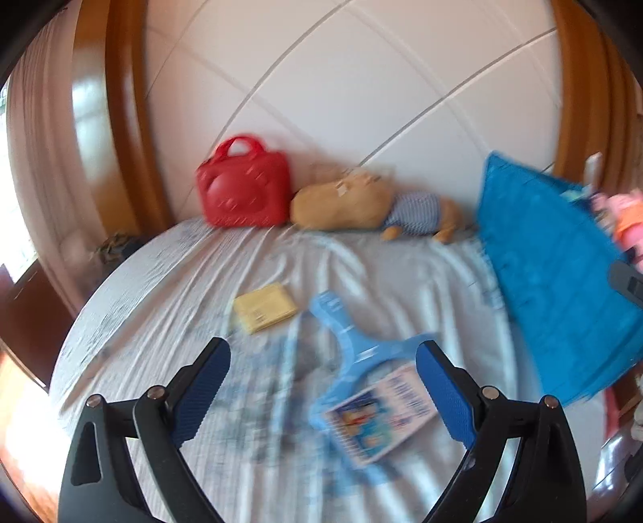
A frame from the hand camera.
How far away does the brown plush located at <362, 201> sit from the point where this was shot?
Roughly 61.9 cm.
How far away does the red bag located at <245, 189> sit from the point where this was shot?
Roughly 64.5 cm.
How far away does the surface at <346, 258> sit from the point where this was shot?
Roughly 61.1 cm.
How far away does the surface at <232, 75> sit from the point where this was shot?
Roughly 55.9 cm.
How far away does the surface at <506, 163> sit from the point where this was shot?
Roughly 39.8 cm.
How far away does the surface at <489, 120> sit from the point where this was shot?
Roughly 52.0 cm.
